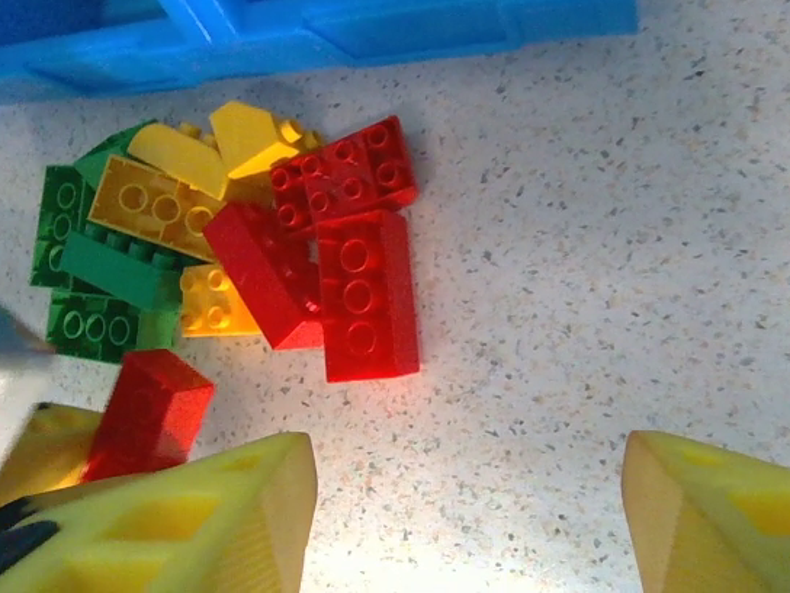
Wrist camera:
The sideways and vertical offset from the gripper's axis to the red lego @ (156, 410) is 11 cm to the left and 7 cm down.
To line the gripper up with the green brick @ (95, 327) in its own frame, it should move 18 cm to the left and 8 cm down.
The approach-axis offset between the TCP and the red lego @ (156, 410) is 9 cm.
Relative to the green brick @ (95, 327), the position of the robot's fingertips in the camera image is lower.
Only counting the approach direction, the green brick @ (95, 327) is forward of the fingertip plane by 16 cm.
